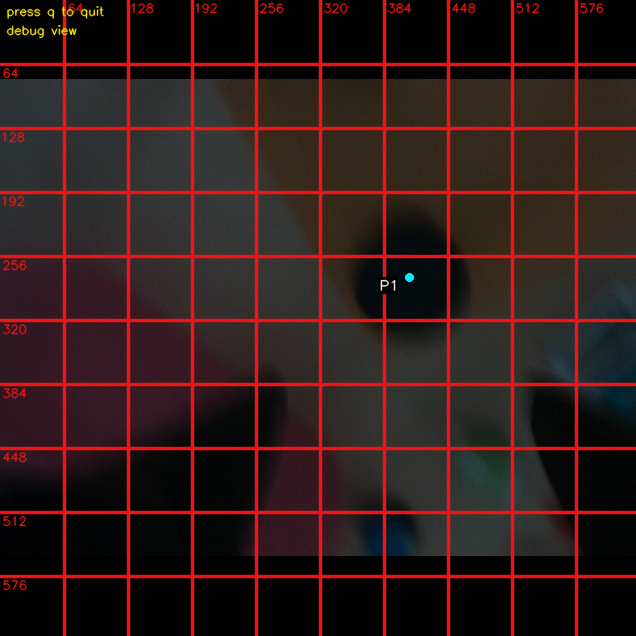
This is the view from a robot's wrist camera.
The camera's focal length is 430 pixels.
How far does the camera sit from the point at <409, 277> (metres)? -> 0.170
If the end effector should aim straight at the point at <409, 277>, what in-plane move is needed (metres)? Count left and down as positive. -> [-0.008, -0.013]
